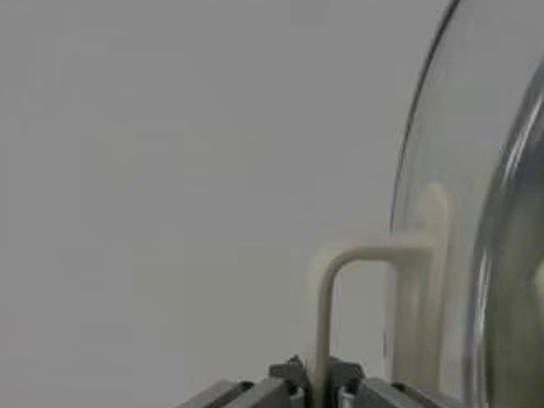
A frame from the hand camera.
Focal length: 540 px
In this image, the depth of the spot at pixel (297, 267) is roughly 59.7 cm.
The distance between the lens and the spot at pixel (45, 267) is 60.7 cm.
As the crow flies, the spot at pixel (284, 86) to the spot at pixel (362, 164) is 11.8 cm.
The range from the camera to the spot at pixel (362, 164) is 57.3 cm.
